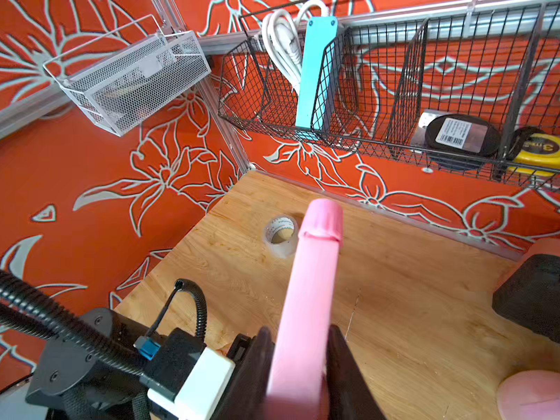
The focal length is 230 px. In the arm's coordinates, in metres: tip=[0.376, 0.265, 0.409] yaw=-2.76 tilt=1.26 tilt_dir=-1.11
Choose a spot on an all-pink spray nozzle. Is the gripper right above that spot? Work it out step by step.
All-pink spray nozzle: pixel (316, 272)
Spot straight below the gripper: (301, 338)
Error right in the picture ≈ 0.012 m
Error up in the picture ≈ 0.011 m
Picture right, in the arm's axes = (cos(yaw), sin(yaw)) = (cos(-2.76), sin(-2.76)) = (-0.928, -0.372)
Picture up, in the arm's axes = (-sin(yaw), cos(yaw)) = (0.372, -0.928)
Move = error right × picture right + error up × picture up = 0.012 × (-0.928, -0.372) + 0.011 × (0.372, -0.928) = (-0.007, -0.015) m
New position = tip + move = (0.376, 0.265) + (-0.007, -0.015) = (0.369, 0.250) m
Length of the move = √((-0.007)² + (-0.015)²) = 0.017 m
Lined up (within 0.02 m)? 0.017 < 0.02, so yes
